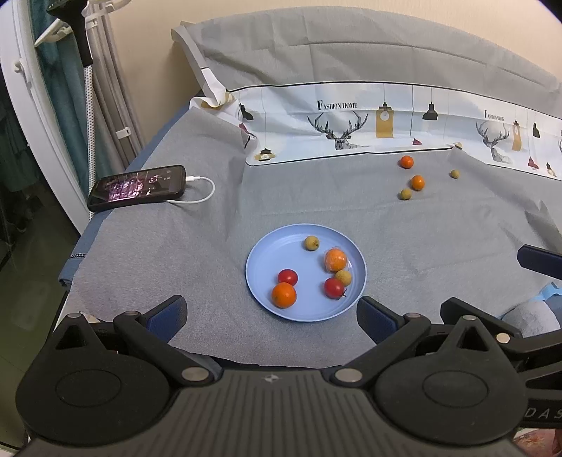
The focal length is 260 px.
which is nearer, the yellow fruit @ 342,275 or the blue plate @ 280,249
yellow fruit

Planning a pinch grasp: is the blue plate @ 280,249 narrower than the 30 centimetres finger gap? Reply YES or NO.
YES.

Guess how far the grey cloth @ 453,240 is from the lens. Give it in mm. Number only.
467

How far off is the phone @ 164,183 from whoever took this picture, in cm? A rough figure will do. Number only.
37

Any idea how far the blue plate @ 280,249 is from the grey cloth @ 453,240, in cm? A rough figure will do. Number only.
37

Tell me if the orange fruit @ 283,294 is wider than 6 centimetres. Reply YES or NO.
NO.

